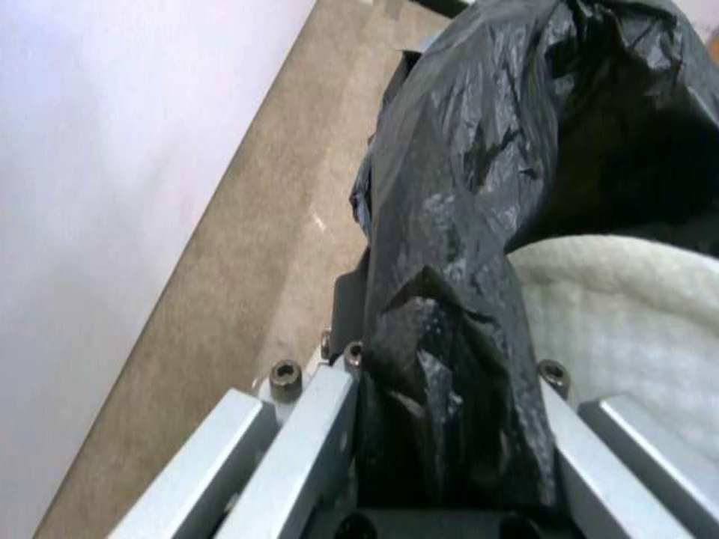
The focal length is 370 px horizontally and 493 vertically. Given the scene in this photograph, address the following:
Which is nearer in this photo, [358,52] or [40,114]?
[40,114]

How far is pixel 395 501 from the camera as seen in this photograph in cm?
9.1

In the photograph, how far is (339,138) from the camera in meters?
0.721

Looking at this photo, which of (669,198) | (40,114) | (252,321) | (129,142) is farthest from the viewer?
(252,321)

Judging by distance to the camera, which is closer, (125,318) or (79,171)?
(79,171)

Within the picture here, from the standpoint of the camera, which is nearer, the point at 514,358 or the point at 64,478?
the point at 514,358

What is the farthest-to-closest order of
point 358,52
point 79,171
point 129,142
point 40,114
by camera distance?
point 358,52
point 129,142
point 79,171
point 40,114

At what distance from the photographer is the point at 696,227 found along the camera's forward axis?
6.44 inches

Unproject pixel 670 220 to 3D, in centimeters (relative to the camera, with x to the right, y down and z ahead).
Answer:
(14.6, -1.7, 16.9)

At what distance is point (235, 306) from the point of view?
50.0 centimetres

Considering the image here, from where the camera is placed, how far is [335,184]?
65.7cm

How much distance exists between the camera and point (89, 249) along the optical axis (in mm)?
313

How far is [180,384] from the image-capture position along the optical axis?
43.6cm

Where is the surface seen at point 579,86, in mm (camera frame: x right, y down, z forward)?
(93, -58, 153)

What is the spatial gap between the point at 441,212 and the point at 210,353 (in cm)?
43.8

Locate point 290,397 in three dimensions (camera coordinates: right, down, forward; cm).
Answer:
(-1.9, 2.7, 10.2)

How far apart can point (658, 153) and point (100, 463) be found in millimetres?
500

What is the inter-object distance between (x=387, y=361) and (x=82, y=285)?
33.5 cm

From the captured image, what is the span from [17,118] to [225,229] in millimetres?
329

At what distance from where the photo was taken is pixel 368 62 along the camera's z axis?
0.883m

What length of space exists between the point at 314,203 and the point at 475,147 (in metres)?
0.536

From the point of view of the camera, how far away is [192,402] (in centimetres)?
43.0

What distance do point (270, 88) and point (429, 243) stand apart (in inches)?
28.82
